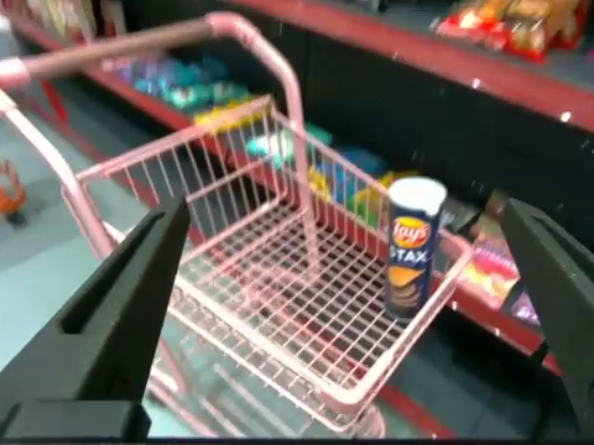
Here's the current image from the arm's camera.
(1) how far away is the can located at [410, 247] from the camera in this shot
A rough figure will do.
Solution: 0.51 metres
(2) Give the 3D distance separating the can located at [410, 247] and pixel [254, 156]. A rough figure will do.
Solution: 0.64 metres
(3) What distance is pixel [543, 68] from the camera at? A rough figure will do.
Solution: 0.54 metres
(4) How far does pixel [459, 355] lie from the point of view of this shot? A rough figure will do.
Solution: 1.07 metres
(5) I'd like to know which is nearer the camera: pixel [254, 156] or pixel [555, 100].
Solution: Pixel [555, 100]
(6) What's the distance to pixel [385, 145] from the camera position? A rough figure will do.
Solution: 1.08 metres
